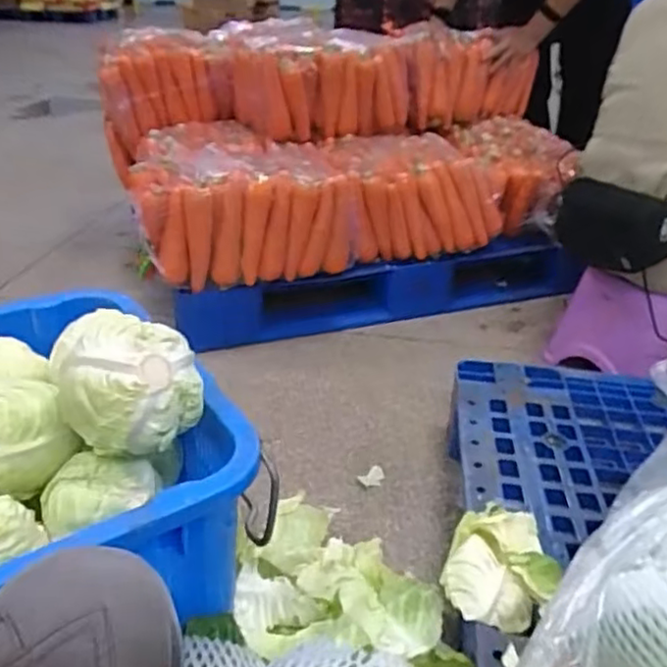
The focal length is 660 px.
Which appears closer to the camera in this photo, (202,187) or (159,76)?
(202,187)

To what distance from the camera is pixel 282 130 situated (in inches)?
70.85

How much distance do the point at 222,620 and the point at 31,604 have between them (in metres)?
0.40

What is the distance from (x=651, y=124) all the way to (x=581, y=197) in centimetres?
19.1

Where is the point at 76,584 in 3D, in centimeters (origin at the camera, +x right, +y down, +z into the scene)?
(-13.9, 13.5, 35.9)

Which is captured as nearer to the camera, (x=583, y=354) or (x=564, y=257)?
(x=583, y=354)

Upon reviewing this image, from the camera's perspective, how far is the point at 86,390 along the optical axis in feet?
2.03

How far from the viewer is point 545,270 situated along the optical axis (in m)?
1.76

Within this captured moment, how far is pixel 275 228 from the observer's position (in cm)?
140.9

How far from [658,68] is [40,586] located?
1290 millimetres

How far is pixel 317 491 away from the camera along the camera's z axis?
111.0cm

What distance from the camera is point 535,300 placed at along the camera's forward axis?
5.814ft

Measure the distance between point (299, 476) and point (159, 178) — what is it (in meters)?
0.70

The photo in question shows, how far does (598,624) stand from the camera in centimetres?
54.7

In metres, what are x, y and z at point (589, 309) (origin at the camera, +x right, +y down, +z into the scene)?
(0.549, -0.052, 1.426)

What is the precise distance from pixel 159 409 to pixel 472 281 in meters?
1.27

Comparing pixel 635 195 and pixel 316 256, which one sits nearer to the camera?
pixel 635 195

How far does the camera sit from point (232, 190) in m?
1.32

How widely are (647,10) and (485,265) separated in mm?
695

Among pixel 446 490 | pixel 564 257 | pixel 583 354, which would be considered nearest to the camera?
pixel 446 490

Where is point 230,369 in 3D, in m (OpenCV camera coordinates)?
(-0.217, 0.075, 1.400)

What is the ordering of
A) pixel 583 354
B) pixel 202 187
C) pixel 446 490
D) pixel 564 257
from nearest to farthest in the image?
pixel 446 490 < pixel 202 187 < pixel 583 354 < pixel 564 257

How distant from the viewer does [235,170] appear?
4.511 ft
